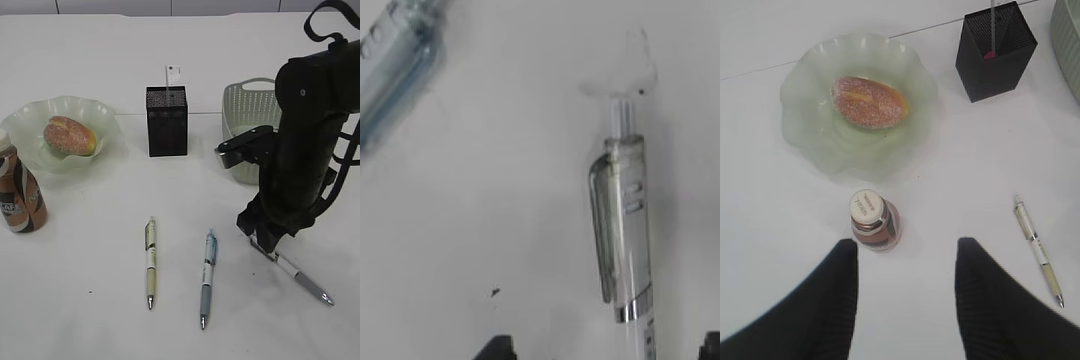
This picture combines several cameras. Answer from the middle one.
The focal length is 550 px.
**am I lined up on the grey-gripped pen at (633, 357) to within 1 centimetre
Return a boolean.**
false

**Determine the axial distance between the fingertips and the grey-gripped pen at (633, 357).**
34 millimetres

